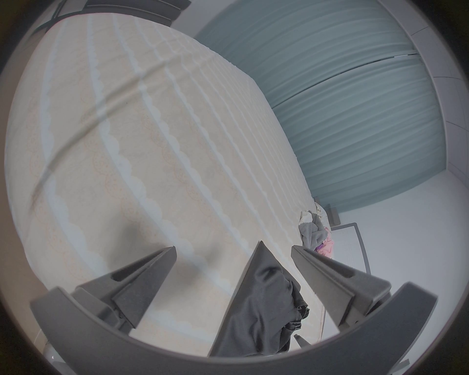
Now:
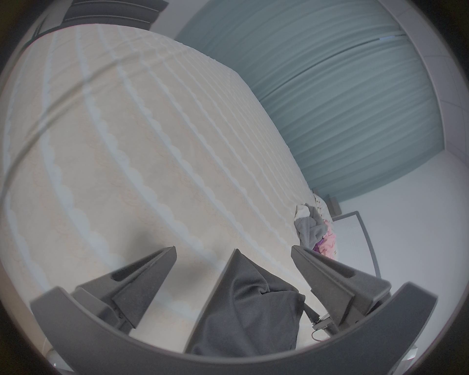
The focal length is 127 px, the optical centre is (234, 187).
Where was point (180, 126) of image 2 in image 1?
[221, 135]
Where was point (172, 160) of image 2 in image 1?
[219, 165]
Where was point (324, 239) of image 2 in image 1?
[323, 244]
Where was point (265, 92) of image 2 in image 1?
[275, 102]
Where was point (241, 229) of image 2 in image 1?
[263, 225]
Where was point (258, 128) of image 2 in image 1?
[273, 138]
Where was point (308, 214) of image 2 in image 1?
[311, 220]
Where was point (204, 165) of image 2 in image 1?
[240, 171]
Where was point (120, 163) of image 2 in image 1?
[183, 163]
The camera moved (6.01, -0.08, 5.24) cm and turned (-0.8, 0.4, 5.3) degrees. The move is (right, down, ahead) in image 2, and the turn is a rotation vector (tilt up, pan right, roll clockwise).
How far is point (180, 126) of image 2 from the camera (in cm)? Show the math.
Same point in image 1: (221, 135)
Lens distortion: too large to triangulate
Estimated depth ≈ 20.9 cm
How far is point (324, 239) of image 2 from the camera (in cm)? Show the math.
Same point in image 1: (323, 244)
Lens distortion: too large to triangulate
Estimated depth ≈ 50.7 cm
